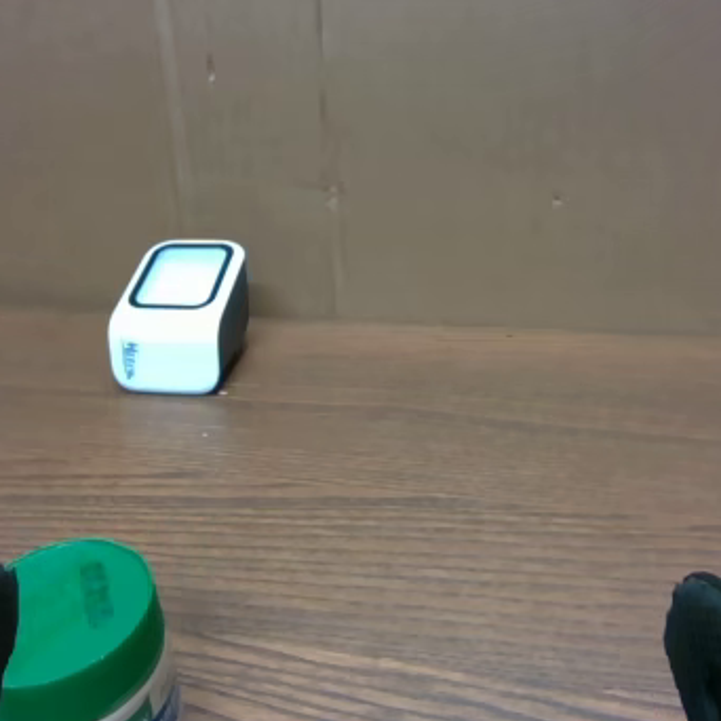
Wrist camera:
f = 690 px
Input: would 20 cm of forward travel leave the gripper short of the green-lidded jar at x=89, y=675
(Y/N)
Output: N
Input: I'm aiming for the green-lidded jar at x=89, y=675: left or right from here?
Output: left
